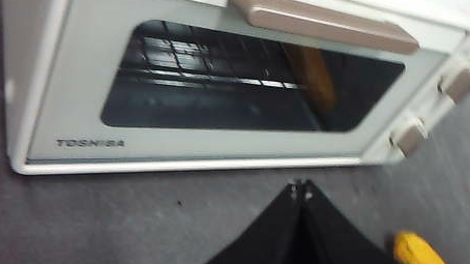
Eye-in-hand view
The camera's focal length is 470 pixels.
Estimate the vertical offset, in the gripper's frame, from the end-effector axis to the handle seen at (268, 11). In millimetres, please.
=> The up/down offset of the handle seen at (268, 11) from the tool axis, in the gripper frame, is 29 mm up.
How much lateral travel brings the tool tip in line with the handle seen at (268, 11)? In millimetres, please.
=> Roughly 18 mm to the left for the handle seen at (268, 11).
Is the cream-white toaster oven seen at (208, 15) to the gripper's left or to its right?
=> Left, as far as I can tell.
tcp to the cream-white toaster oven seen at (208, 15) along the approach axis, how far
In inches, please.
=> Approximately 6.1 in.
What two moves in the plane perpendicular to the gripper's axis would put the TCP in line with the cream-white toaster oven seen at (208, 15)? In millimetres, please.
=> The alignment correction needed for the cream-white toaster oven seen at (208, 15) in the gripper's own frame is 52 mm to the left and 24 mm up.
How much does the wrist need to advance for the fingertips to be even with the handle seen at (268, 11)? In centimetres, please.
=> Approximately 13.8 cm.
